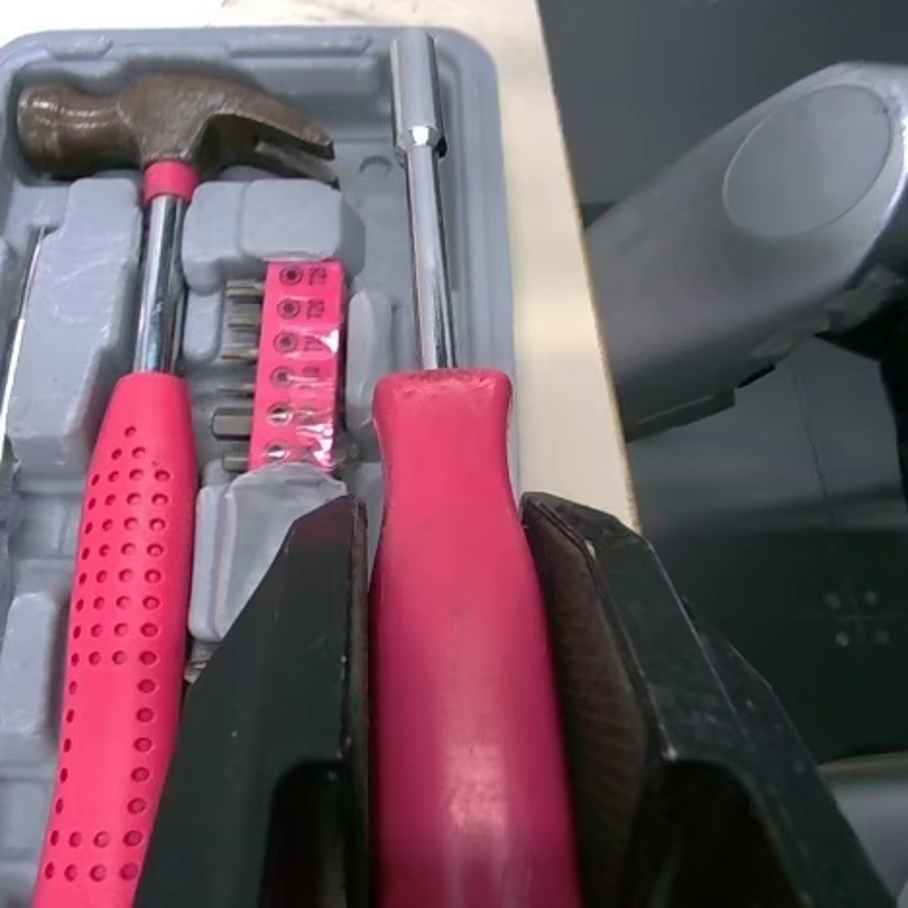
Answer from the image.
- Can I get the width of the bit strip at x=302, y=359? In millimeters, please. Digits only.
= 16
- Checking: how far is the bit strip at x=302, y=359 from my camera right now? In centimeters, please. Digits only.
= 14.7
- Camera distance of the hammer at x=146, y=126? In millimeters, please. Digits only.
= 167
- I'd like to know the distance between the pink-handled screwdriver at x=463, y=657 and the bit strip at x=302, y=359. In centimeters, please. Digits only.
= 8.7
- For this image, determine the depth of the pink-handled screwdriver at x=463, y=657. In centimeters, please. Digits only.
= 7.1
